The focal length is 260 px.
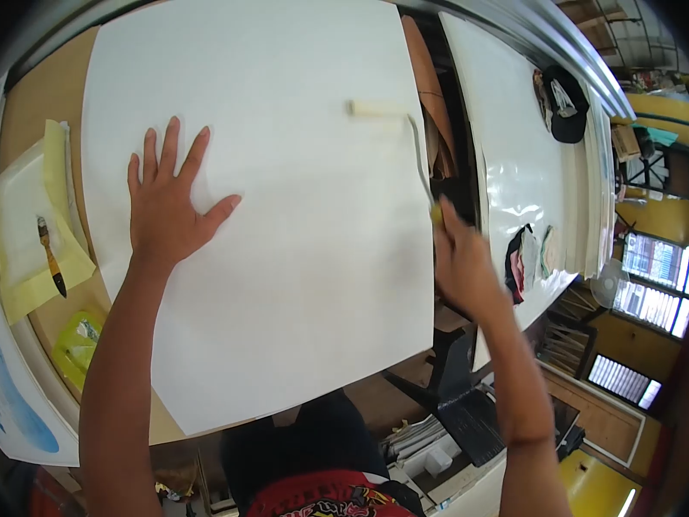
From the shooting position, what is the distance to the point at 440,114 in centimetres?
43.8

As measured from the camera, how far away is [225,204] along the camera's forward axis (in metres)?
0.29

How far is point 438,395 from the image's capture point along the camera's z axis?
3.479 ft

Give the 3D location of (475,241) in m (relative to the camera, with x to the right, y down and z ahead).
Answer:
(0.151, -0.021, 0.279)

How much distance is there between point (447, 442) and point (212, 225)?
2.03m

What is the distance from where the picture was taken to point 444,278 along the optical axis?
311mm

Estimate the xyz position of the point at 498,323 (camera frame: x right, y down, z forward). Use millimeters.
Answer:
(176, 73, 258)

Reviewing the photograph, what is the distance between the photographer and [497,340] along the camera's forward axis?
256 millimetres

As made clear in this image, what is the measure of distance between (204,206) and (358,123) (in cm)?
23.8

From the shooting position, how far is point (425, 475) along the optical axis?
131.1 cm

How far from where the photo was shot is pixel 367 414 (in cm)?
130.8

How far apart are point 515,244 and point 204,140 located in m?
0.62

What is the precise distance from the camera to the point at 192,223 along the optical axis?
263mm

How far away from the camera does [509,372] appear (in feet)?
0.80

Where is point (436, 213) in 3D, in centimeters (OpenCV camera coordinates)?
(12.4, -6.1, 33.8)
